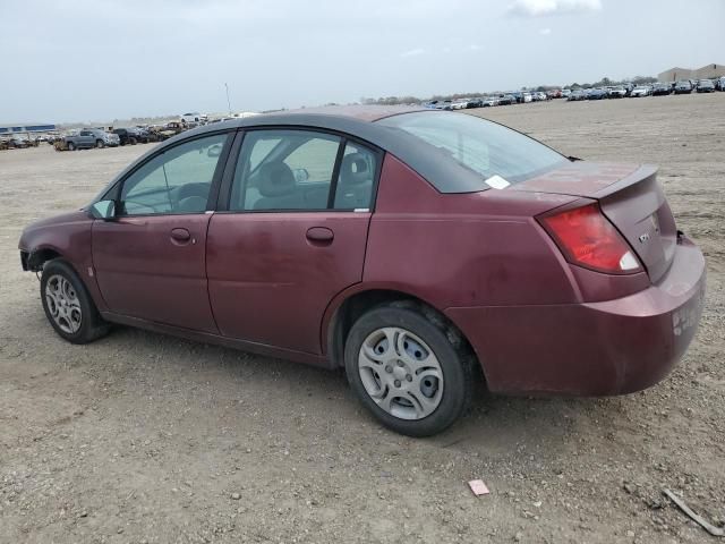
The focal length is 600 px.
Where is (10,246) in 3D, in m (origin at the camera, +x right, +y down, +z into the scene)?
(-5.23, -0.38, 8.94)

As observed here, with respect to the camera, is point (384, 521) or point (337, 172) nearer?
point (384, 521)

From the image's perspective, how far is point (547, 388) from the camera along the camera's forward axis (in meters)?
2.70

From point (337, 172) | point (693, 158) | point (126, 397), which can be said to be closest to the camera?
point (337, 172)

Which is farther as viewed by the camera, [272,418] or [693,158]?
[693,158]

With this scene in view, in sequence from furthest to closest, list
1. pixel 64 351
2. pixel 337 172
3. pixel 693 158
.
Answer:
pixel 693 158 → pixel 64 351 → pixel 337 172

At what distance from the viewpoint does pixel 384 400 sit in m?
3.15

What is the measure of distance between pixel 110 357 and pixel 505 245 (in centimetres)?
320

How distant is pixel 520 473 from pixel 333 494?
0.87 metres

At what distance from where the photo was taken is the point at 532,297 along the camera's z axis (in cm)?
255

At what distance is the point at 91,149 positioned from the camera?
1868 inches

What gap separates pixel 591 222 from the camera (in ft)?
8.39

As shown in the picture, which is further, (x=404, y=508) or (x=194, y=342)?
(x=194, y=342)

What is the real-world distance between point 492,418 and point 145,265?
2394 millimetres

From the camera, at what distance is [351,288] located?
119 inches

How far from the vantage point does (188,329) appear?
3.93 metres

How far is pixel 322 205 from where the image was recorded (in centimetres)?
319

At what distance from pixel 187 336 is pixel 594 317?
2610 millimetres

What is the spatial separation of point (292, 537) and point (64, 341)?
3191 mm

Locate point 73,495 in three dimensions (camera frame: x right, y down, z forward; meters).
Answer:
(-1.38, 1.06, 2.86)

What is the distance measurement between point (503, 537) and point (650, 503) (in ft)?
2.15

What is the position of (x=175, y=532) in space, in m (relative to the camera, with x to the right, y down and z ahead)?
(-0.80, 1.11, 2.57)

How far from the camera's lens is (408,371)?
300 centimetres
